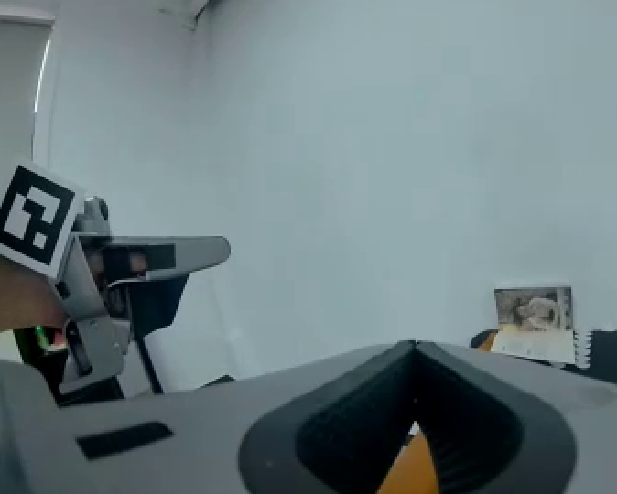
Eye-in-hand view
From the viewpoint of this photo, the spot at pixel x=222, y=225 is 1805 mm away.
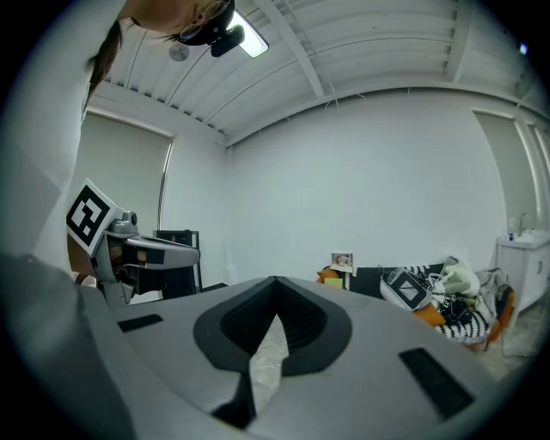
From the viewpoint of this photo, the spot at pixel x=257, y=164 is 1991 mm away.
